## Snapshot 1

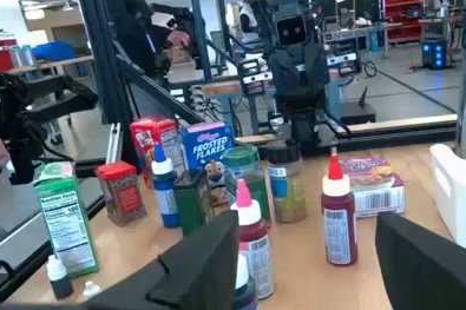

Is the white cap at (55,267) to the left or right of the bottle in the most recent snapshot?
Left
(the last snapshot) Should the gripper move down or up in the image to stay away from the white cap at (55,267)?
Up
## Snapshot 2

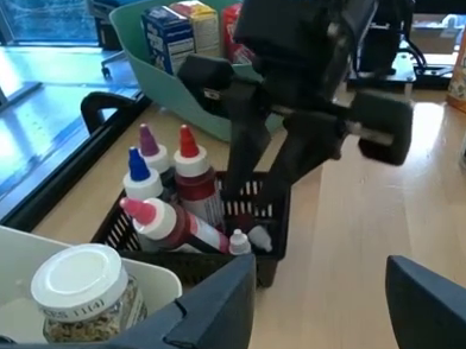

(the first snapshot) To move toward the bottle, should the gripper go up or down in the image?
Down
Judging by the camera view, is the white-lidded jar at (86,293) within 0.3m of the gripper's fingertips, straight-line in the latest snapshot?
Yep
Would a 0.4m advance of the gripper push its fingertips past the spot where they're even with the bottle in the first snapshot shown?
Yep
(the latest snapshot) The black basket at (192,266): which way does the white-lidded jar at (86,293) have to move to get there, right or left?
Right
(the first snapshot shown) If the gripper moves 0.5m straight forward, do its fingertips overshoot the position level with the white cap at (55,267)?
Yep
